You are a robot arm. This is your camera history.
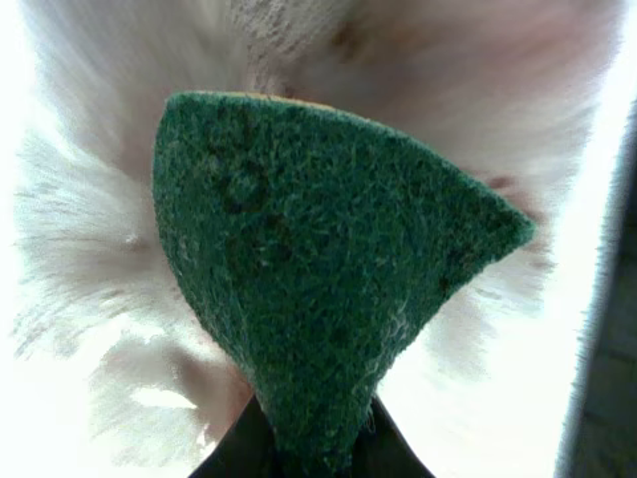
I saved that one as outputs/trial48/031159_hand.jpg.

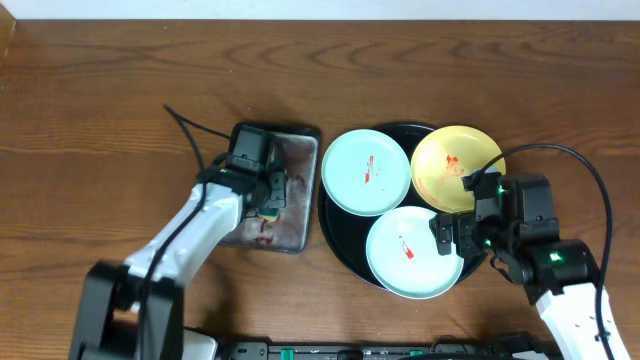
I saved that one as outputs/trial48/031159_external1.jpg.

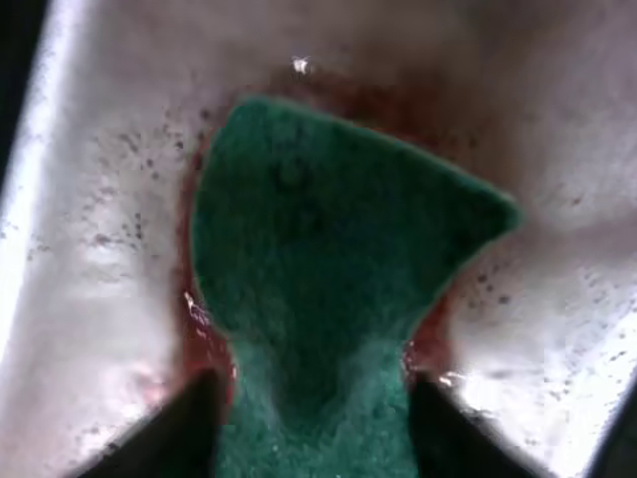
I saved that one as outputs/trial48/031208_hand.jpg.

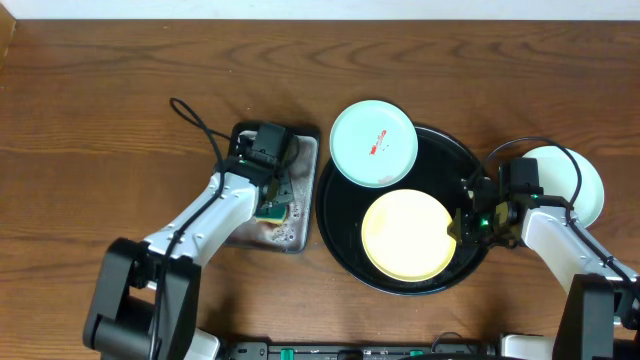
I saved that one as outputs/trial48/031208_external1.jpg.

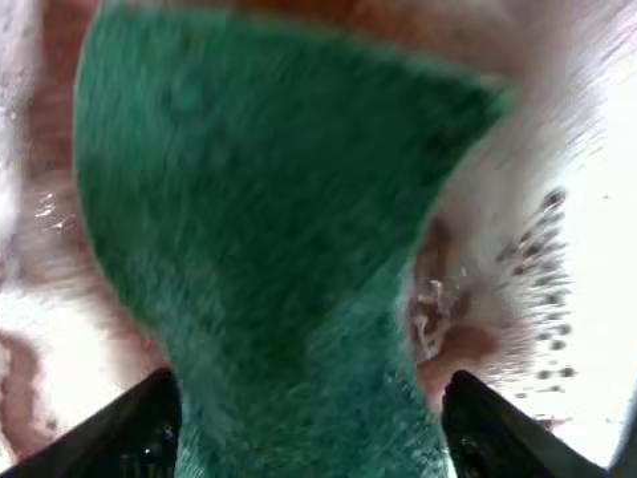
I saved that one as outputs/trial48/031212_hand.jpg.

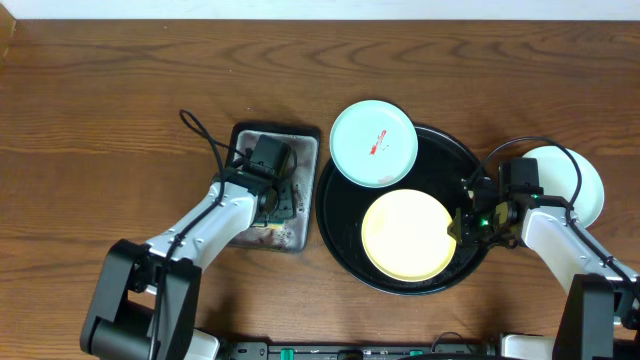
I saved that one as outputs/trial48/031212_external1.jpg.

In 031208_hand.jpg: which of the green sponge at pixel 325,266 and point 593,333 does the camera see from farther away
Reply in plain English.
Point 593,333 sits farther back.
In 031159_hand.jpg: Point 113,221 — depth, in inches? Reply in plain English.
Its depth is about 4.5 inches.
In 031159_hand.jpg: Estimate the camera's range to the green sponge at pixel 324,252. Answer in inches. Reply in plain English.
Its depth is about 2.6 inches.
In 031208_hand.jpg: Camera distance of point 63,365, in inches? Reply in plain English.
About 4.6 inches from the camera.
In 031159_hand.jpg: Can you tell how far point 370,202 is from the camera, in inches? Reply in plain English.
That's 2.7 inches.
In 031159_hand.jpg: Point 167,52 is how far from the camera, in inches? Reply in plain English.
Looks like 4.4 inches.
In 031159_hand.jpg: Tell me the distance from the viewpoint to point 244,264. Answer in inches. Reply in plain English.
Maybe 2.7 inches.
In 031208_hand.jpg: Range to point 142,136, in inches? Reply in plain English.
Roughly 4.2 inches from the viewpoint.
